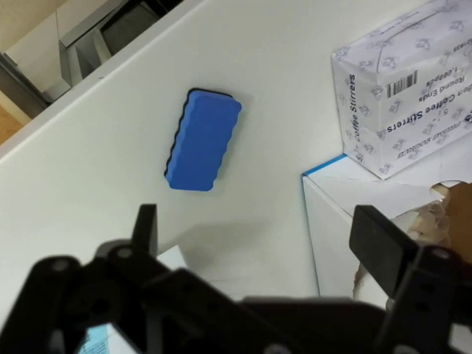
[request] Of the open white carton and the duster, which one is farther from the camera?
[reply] open white carton
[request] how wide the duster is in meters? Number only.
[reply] 0.056
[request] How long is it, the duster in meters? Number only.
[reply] 0.109
